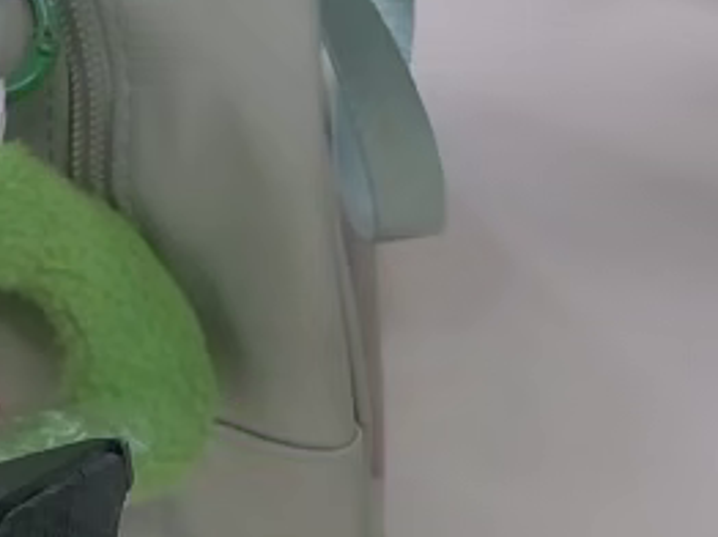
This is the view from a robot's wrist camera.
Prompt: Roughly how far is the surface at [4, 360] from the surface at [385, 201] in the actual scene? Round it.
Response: 10 cm

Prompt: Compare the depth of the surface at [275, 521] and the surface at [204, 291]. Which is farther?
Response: the surface at [275, 521]

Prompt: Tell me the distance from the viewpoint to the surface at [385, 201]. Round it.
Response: 24 cm

